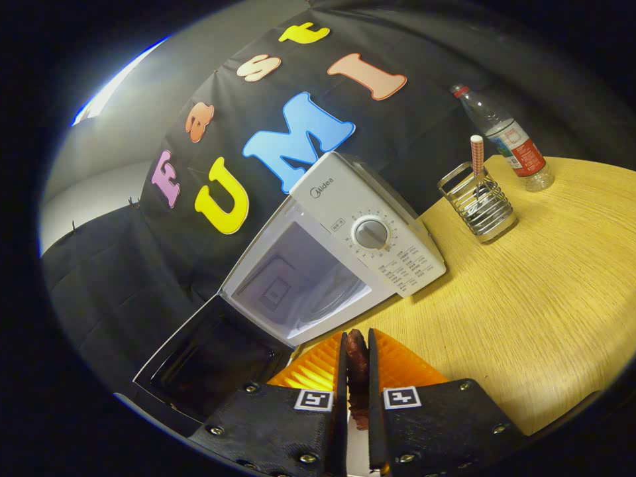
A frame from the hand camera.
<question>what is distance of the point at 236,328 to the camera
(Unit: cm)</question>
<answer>Around 37.4 cm.</answer>
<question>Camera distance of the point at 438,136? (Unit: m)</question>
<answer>Around 0.489 m.</answer>
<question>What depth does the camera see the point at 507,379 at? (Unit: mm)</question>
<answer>Around 77 mm.</answer>
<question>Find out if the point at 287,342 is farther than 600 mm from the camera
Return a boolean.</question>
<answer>False</answer>
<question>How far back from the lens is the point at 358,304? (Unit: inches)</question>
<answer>Around 12.2 in.</answer>
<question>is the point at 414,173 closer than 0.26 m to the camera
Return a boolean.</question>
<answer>False</answer>
